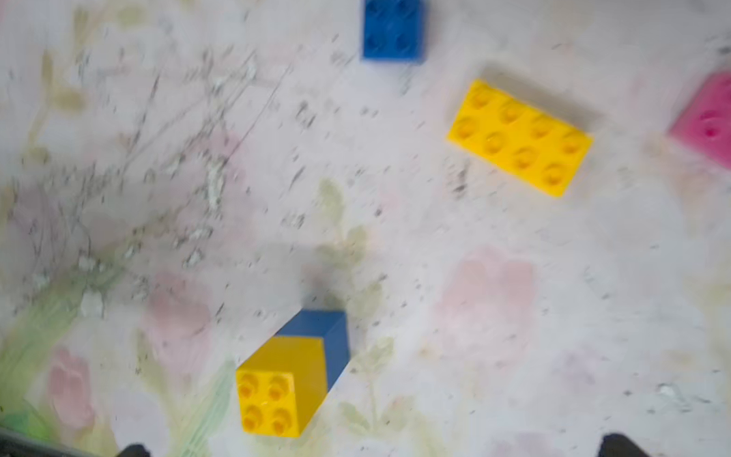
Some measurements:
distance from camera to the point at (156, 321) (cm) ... 34.5
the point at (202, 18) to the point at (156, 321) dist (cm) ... 20.3
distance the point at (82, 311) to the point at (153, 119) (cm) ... 16.0
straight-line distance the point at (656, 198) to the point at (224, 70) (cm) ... 25.7
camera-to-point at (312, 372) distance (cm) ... 24.7
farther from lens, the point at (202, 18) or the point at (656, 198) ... point at (202, 18)
